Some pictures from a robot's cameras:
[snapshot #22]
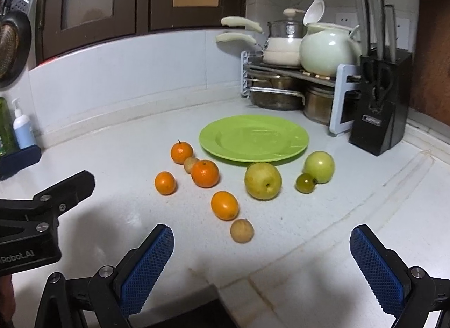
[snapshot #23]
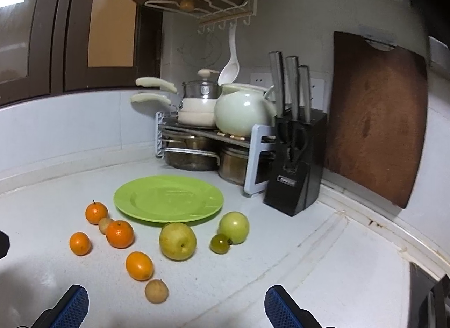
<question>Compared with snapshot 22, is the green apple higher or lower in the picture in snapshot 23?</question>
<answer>lower</answer>
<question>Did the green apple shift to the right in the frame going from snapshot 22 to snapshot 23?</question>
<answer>no</answer>
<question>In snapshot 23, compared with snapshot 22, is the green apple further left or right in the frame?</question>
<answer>left</answer>
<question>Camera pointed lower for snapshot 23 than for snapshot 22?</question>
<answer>no</answer>
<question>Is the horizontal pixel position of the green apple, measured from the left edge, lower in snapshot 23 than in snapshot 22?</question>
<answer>yes</answer>
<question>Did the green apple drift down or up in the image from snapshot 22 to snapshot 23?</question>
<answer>down</answer>
